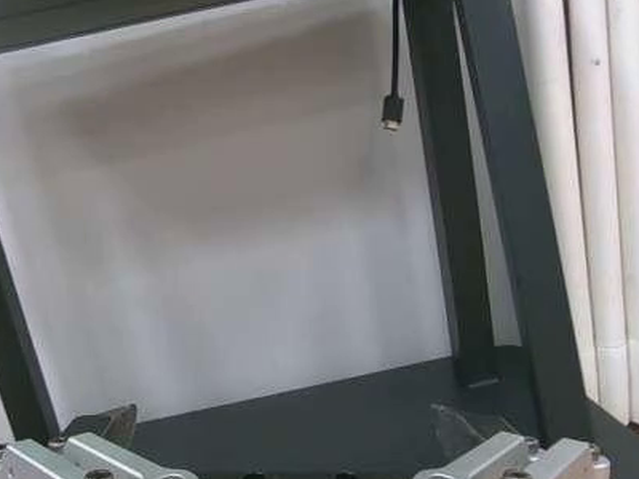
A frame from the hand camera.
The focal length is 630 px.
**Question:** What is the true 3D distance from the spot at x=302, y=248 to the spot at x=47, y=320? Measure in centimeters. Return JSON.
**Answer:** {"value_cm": 34.0}

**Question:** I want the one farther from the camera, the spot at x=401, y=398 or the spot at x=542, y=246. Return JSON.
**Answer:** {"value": "spot at x=401, y=398"}

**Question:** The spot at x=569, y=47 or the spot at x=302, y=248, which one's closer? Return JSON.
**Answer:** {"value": "spot at x=569, y=47"}

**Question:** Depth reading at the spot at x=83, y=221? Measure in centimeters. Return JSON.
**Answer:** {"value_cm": 75.1}

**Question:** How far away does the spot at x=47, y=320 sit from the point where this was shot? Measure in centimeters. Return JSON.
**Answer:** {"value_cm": 76.7}

